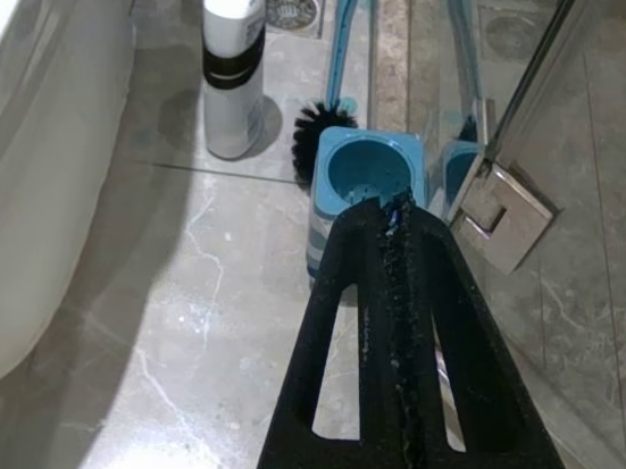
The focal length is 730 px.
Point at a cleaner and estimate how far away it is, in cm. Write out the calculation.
Pixel: (234, 43)
Endpoints: (202, 48), (263, 49)
Size in the image = sqrt((263 - 202)**2 + (49 - 48)**2) = 61 px
Actual size ~ 6.3 cm
Distance = focal length * actual size / size in the image = 730 * 6.3 / 61 = 75.4 cm
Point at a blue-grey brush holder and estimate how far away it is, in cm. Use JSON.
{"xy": [364, 175], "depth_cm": 73.1}
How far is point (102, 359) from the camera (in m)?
0.742
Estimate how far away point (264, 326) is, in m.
0.785
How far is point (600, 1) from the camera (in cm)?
38.1
